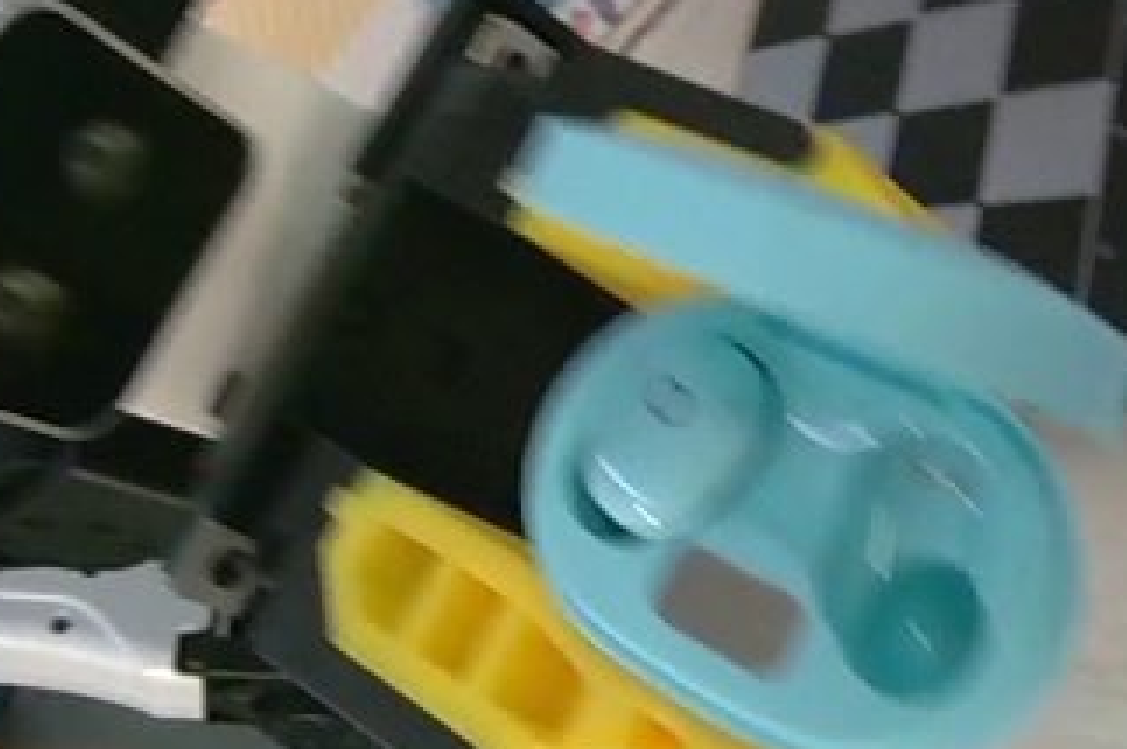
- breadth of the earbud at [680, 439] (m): 0.016
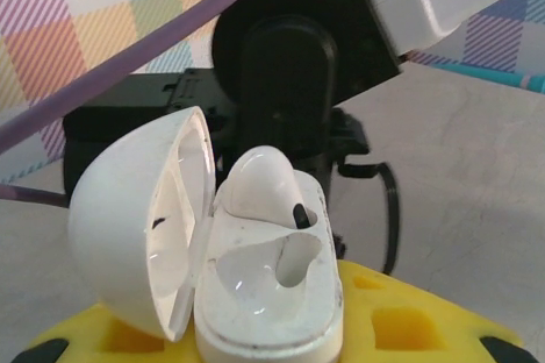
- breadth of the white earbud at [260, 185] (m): 0.013
